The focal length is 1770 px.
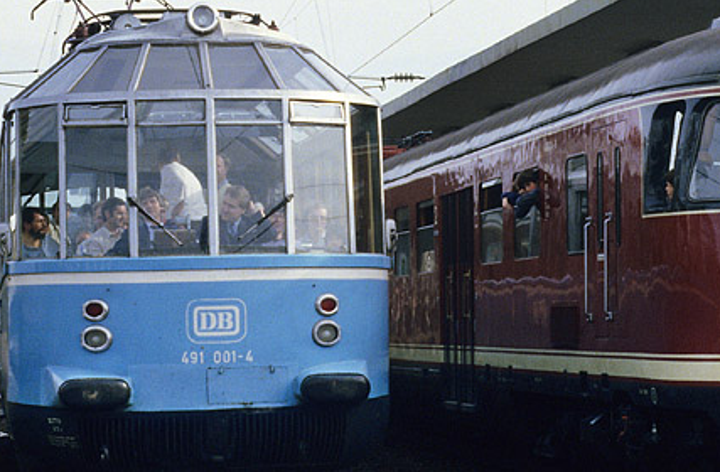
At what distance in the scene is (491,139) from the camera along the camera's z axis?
15688 millimetres

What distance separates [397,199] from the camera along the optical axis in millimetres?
19576

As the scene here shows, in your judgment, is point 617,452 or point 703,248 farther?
point 617,452

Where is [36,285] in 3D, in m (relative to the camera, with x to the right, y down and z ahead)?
(-2.04, 0.31, 11.25)

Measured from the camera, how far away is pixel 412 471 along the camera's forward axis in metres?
16.5

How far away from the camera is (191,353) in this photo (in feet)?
35.9

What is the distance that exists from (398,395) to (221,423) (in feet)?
32.4

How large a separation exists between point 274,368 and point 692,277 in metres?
2.67

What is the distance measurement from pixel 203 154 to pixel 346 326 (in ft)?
4.75

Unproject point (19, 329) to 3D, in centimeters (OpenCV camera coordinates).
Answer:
(-216, 59, 1136)

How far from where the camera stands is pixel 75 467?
11.2 meters

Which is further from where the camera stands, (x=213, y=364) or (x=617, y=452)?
(x=617, y=452)

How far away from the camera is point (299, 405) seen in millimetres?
11053

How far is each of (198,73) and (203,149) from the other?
58 centimetres

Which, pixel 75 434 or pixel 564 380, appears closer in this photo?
pixel 75 434

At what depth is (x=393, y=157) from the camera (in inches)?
823

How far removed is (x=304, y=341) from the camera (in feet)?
36.5

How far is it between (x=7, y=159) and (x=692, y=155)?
467cm

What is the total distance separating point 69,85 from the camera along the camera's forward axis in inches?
460

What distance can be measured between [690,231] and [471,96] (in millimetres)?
21898

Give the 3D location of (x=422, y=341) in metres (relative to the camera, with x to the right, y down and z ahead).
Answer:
(0.65, 1.09, 18.39)
